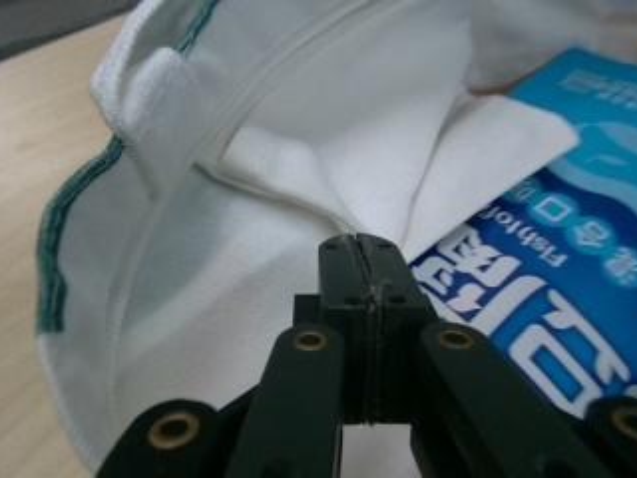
Operator: Distance of point (x=580, y=238) from camera < 23cm? (Y/N)
Robot: Y.
Operator: Give a pixel on the package, and its distance along the optical axis in cm. It may not be in the frame, in which case answer "n/a".
Robot: (x=576, y=200), 16cm
